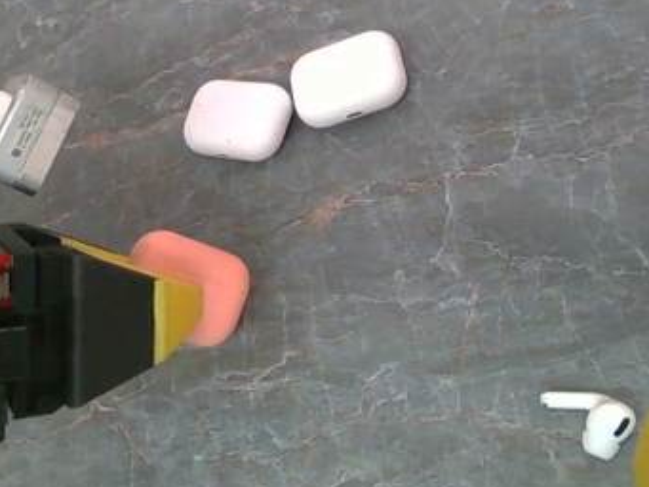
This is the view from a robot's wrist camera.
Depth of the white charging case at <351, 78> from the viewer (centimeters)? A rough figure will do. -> 38 cm from the camera.
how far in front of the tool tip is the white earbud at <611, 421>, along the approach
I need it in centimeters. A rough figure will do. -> 13 cm more.
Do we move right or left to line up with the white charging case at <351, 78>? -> right
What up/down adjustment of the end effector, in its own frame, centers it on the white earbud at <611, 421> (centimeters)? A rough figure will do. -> The up/down offset of the white earbud at <611, 421> from the tool axis, in gripper coordinates, is 13 cm down.
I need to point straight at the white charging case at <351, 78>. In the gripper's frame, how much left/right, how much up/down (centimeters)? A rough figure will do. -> You'd move 4 cm to the right and 6 cm down.
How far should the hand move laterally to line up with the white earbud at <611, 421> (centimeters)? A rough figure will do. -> From here, 13 cm to the right.
